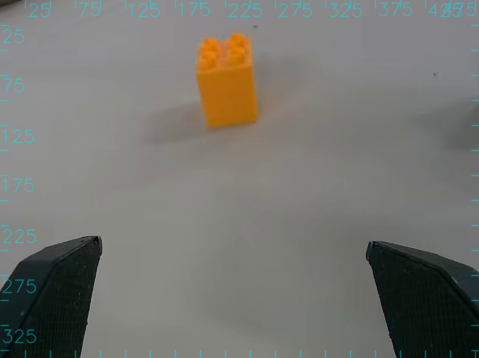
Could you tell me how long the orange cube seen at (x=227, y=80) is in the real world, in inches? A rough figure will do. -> 2in
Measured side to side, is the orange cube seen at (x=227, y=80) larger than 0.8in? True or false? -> True
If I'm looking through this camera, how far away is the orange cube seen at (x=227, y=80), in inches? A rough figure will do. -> 9in
